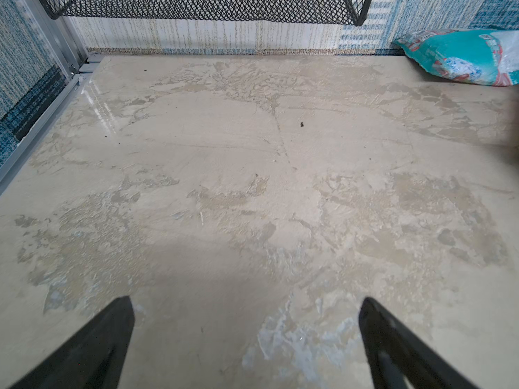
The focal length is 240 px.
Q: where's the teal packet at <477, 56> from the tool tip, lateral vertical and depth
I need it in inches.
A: Right: 11.1 in, up: 3.2 in, forward: 10.0 in
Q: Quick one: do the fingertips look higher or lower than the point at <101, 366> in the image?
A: Higher
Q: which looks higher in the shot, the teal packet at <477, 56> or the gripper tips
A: The teal packet at <477, 56>
